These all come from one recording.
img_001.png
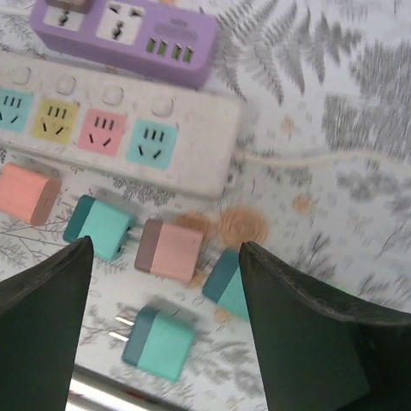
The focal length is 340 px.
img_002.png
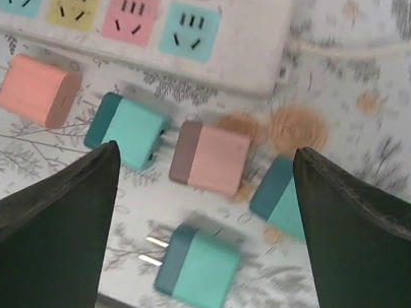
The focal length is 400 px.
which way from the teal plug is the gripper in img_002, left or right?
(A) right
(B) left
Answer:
(A) right
